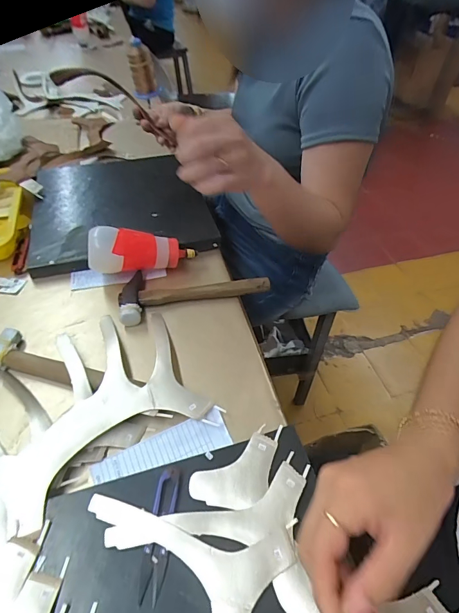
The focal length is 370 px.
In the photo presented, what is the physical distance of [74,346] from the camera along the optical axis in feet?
1.529

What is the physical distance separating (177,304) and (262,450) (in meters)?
0.243

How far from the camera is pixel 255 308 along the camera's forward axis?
2.394 ft

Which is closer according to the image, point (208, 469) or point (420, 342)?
point (208, 469)

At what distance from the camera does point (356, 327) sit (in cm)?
146.2

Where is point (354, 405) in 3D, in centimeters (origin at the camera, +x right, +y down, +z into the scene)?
(41.3, 32.8, 121.3)

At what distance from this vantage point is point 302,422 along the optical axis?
45.04 inches

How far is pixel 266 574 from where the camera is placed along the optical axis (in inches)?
11.83

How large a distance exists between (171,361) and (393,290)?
4.287 ft

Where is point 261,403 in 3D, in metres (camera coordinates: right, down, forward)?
(0.037, 0.113, 0.430)

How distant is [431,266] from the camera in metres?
1.594

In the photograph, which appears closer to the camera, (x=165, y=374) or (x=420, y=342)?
(x=165, y=374)

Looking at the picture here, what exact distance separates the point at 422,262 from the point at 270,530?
1.573 metres

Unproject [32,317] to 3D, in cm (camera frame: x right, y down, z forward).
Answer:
(-27.4, 1.6, 51.1)

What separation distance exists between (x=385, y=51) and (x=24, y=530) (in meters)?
0.678

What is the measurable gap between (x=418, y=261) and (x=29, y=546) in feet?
5.500

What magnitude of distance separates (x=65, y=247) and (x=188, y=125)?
1.086 feet

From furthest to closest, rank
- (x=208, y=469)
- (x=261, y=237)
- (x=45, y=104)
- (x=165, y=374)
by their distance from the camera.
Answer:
(x=45, y=104)
(x=261, y=237)
(x=165, y=374)
(x=208, y=469)

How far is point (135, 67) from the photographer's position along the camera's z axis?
2.698 ft

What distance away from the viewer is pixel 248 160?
363mm

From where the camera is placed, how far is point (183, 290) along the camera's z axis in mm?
530

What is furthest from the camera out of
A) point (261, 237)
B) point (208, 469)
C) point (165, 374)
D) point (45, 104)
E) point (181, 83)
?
point (181, 83)

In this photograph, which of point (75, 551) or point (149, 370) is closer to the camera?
point (75, 551)
